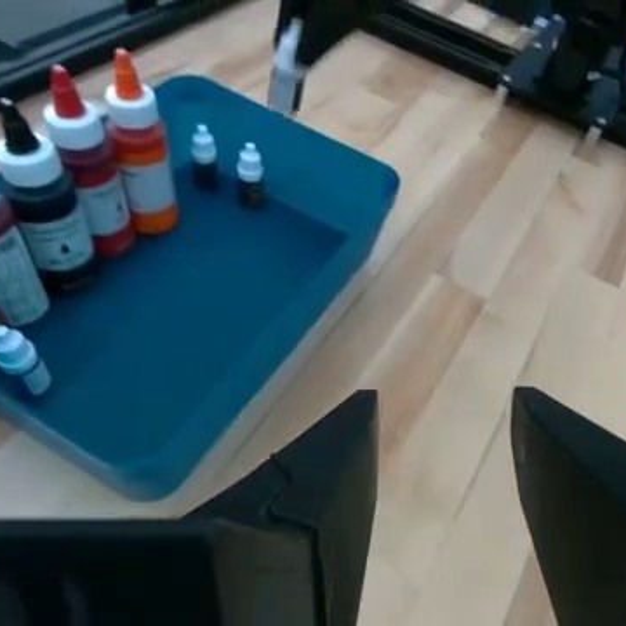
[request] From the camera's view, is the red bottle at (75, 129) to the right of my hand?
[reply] no
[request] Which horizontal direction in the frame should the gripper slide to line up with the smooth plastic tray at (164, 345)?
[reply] left
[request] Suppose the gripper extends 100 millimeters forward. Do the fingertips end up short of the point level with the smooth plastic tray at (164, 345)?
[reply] yes
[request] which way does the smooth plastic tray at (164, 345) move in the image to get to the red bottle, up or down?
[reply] up
